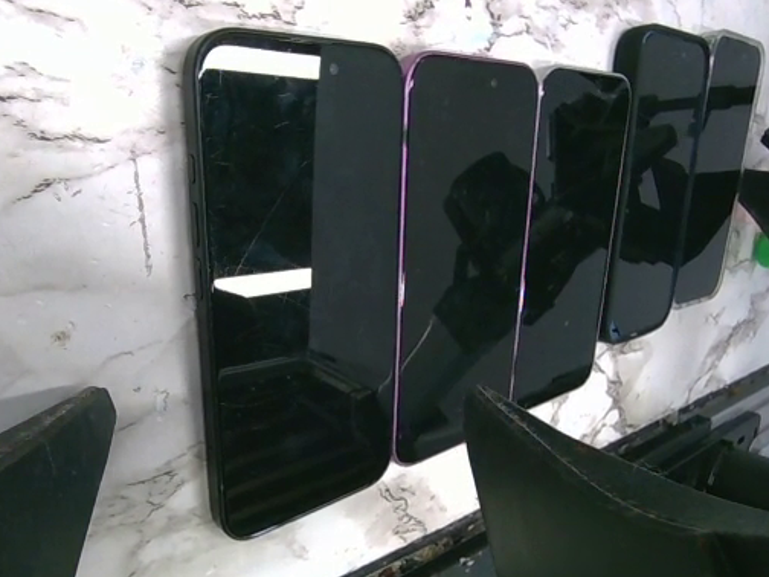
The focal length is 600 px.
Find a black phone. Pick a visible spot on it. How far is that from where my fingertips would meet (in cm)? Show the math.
Where the fingertips would meet: pixel (287, 401), depth ≈ 14.9 cm
Black phone: pixel (586, 104), depth ≈ 24.6 cm
Ahead = object depth − fingertip depth = 24.6 − 14.9 = 9.7 cm
Right of the fingertips ≈ 12.0 cm
Down from the fingertips ≈ -11.0 cm
Distance = √(ahead² + right² + down²) = √(9.7² + 12.0² + (-11.0)²) = 18.9 cm
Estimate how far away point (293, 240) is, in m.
0.17
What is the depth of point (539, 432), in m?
0.11
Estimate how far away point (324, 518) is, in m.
0.22
